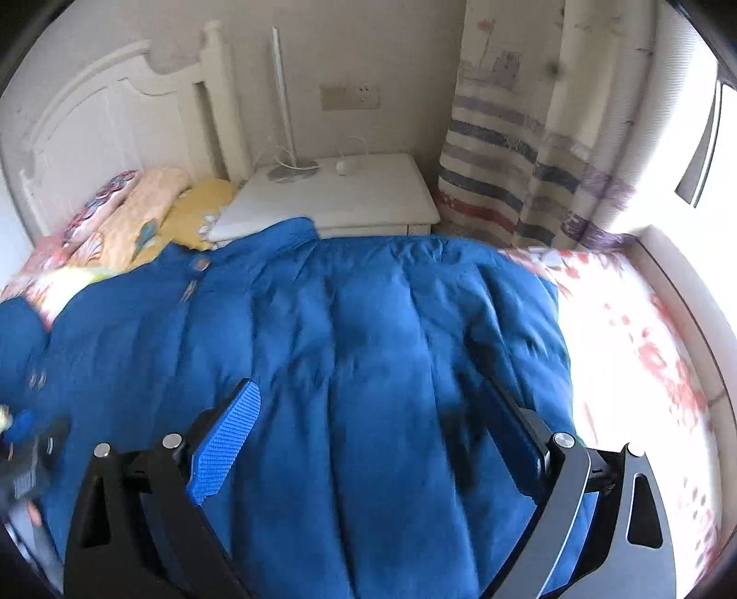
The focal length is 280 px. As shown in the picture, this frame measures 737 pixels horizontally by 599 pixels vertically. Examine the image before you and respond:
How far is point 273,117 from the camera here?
70.8 centimetres

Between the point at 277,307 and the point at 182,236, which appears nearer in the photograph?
the point at 277,307

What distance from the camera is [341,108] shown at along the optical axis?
2.345ft

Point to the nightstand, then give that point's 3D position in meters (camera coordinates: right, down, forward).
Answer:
[331, 198], at (-0.089, -0.248, 0.626)

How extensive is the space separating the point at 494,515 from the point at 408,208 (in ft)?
1.92

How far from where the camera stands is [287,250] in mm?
213

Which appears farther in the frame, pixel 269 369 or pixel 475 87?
pixel 475 87

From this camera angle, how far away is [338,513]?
0.09 meters

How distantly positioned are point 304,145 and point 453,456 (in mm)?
930

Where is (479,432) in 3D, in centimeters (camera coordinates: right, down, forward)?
(4.6, 5.4, 10.6)

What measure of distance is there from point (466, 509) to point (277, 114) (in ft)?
3.17

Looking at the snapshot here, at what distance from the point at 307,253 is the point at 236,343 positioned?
8.6 centimetres

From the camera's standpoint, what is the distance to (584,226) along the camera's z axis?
0.795 feet

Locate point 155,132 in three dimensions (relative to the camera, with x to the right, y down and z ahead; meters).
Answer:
(-0.736, -0.593, 0.628)

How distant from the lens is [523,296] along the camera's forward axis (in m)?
0.15

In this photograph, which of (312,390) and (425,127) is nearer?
(312,390)

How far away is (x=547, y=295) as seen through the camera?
16.1cm

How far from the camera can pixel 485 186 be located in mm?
550
